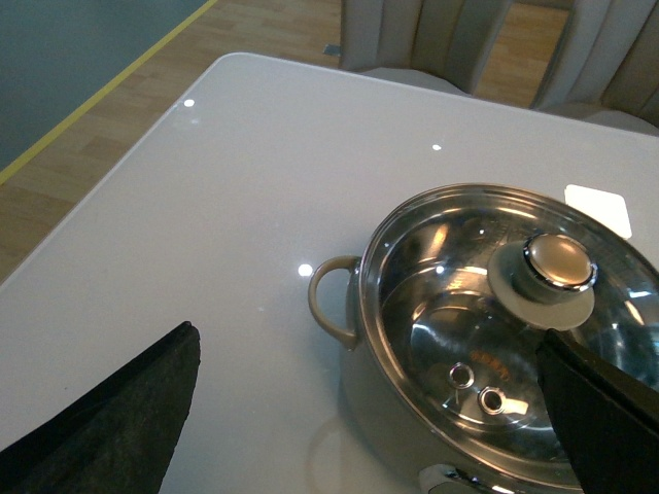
Need depth of the knob from the camera. Report lengths in inches. Not visible? Then just say "absent". 9.9
